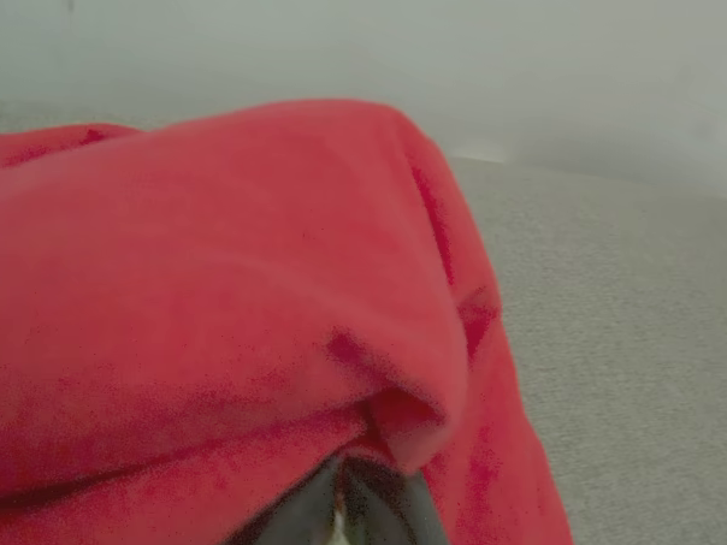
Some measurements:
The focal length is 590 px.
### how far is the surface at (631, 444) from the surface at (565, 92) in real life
45.8 centimeters

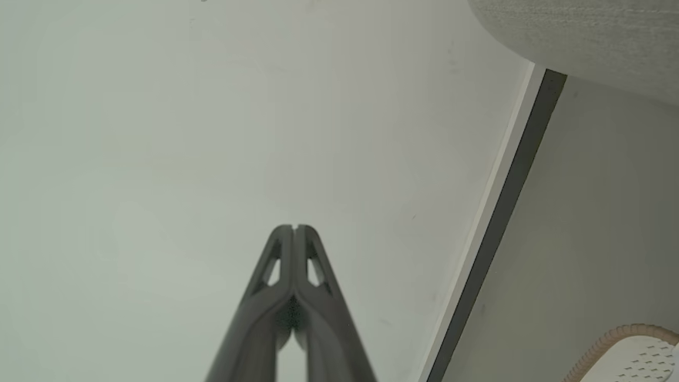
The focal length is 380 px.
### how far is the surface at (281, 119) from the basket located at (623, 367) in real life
55.3 centimeters

